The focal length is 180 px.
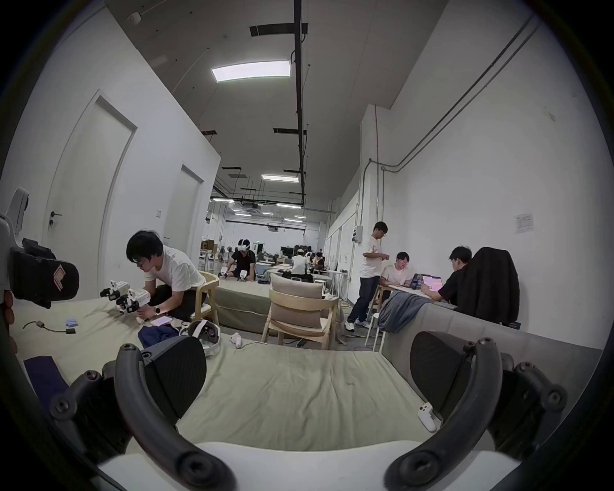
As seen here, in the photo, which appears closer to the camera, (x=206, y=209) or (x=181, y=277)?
(x=181, y=277)

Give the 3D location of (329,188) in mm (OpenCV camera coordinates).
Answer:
(1143, -3001, 9062)

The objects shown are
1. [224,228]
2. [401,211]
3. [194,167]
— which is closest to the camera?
[194,167]

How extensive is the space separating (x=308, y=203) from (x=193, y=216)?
6.344m

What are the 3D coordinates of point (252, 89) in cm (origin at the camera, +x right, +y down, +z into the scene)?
(-146.3, -419.3, 354.1)

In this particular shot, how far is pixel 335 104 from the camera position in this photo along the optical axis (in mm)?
4035

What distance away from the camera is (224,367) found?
604 mm

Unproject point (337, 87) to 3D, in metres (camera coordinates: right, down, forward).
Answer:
(0.763, -4.015, 3.422)

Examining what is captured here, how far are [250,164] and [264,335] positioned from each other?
8601 millimetres

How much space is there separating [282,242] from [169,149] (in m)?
6.369

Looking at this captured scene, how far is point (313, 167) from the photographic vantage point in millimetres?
7851

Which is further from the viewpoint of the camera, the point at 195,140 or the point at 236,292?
the point at 195,140

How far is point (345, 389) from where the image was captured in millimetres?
569

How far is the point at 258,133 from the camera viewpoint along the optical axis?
18.644 ft

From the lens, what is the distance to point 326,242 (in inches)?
317.07

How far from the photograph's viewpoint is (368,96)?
3.542 meters

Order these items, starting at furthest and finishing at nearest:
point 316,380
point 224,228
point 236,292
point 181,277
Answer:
point 224,228 > point 236,292 > point 181,277 > point 316,380

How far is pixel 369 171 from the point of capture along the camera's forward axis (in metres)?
3.785

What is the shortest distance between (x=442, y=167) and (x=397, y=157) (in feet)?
5.878

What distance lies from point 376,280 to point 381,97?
4.586 m

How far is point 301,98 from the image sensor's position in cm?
262.3

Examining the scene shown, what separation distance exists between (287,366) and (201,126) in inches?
296.09

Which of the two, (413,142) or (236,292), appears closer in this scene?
(236,292)
